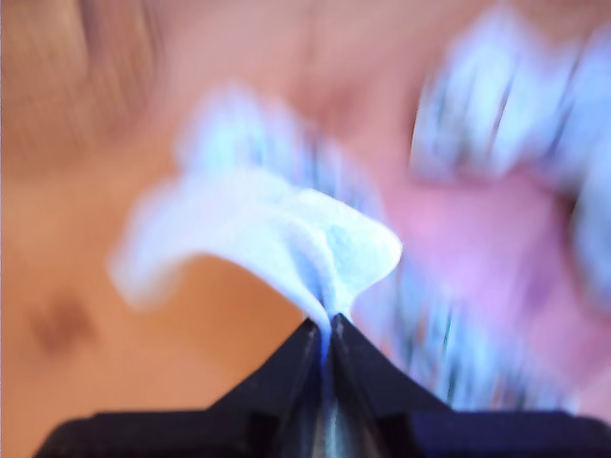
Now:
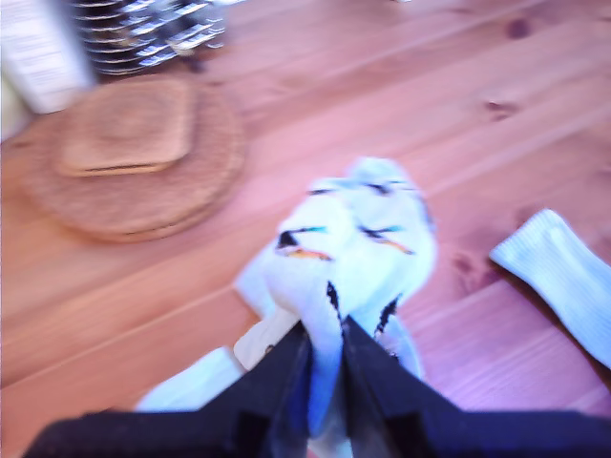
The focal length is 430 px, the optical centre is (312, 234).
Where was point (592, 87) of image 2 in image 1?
out of view
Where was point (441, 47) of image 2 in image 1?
out of view
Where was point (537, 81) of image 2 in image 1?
out of view
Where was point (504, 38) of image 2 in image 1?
out of view
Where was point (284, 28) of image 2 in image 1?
out of view
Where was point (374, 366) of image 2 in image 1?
on the gripper
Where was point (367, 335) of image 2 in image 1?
on the gripper
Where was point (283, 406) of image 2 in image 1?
on the gripper
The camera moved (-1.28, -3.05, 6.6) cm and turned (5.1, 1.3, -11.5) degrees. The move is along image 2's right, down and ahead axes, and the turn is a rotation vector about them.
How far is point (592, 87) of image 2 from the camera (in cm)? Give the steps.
Match in image 1: out of view, so can't triangulate
Depth by eye: about 32.4 cm
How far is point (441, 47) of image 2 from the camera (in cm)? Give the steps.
Match in image 1: out of view, so can't triangulate
Depth by eye: about 34.3 cm
